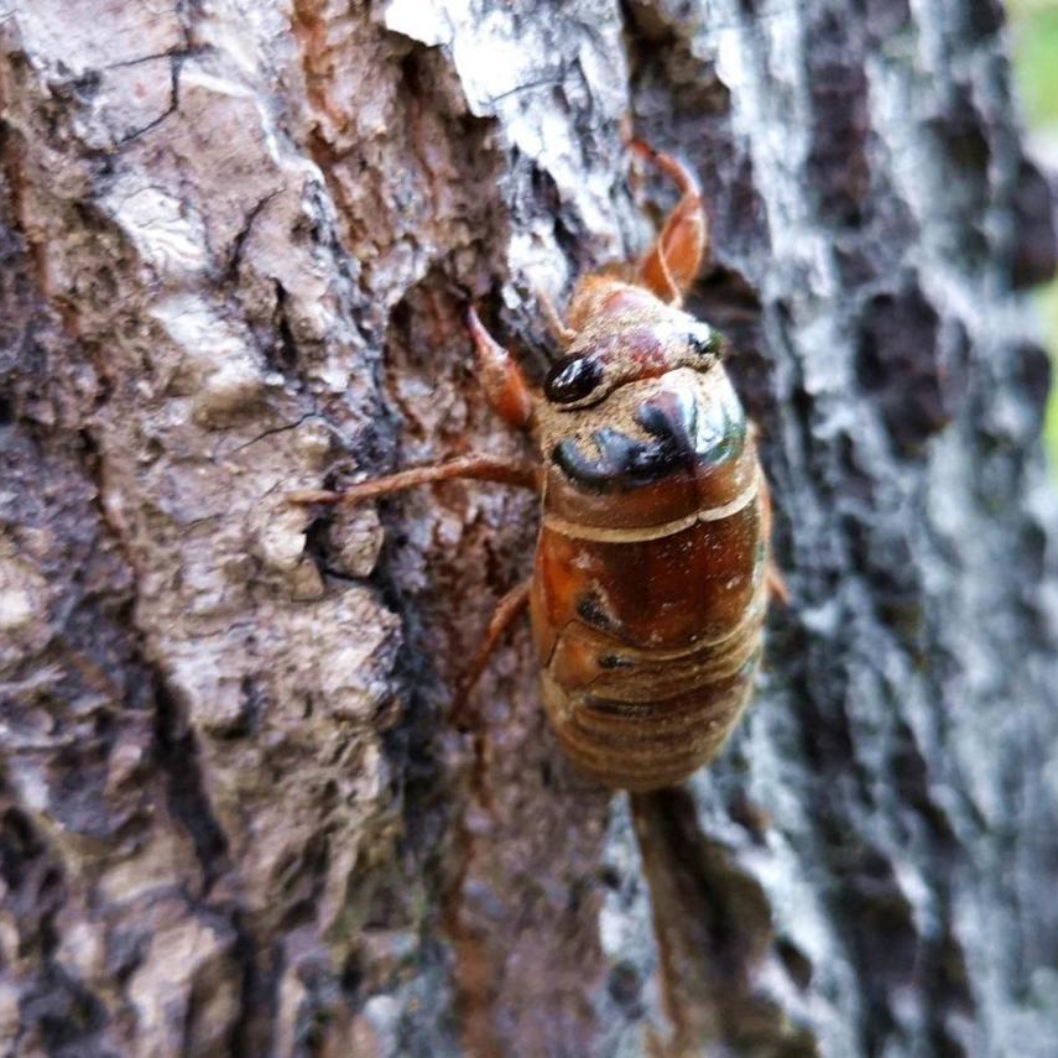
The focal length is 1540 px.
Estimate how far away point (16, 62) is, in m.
0.08
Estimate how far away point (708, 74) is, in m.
0.10
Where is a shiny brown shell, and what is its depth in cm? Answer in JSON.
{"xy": [650, 559], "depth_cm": 9.5}
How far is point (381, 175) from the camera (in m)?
0.09
